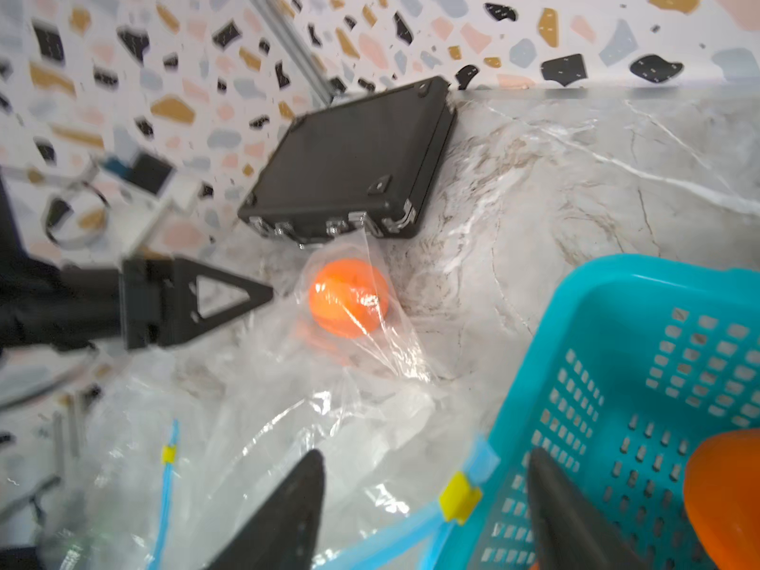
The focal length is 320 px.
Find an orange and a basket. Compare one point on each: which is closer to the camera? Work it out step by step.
Orange: pixel (348, 291), depth ~ 30.8 cm
Basket: pixel (675, 353), depth ~ 17.4 cm
Comparison: 17.4 < 30.8
Closer to the camera: basket
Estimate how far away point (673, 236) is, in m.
0.26
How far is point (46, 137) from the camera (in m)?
0.47
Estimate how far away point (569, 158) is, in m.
0.34
